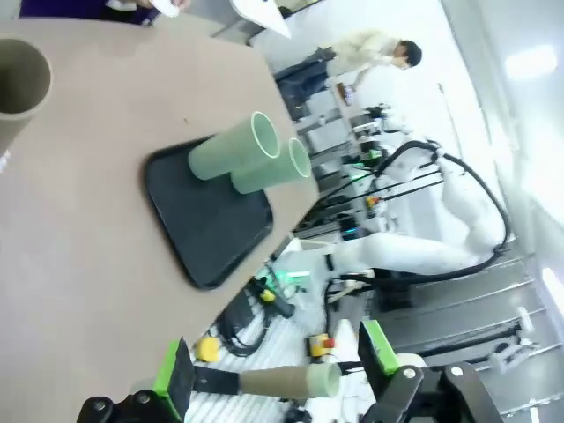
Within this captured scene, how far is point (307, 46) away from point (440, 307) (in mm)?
3428

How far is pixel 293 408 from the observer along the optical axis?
855 millimetres

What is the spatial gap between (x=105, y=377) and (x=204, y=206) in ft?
1.17

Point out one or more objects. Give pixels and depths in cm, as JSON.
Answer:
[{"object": "tray", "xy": [207, 220], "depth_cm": 59.2}, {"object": "mint cups", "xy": [231, 151], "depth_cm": 53.1}]

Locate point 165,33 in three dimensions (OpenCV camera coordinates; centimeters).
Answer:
(-25.0, -40.8, 60.2)

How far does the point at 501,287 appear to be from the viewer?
3.22 metres

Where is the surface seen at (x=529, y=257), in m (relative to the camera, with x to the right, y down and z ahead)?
(3.347, 0.541, 3.296)

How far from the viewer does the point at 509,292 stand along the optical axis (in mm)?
3101

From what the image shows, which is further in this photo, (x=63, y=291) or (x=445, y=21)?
(x=445, y=21)

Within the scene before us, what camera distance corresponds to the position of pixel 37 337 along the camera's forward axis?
0.876 feet

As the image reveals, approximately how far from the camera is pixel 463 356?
105.51 inches

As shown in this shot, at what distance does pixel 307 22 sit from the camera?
3070 millimetres

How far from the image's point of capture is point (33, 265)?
0.29 meters

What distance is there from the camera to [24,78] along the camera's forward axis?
0.685ft

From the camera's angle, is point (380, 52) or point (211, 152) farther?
point (380, 52)

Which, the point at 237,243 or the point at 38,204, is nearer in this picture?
the point at 38,204

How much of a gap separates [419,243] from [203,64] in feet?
2.54

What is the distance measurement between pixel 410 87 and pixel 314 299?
281.1 cm
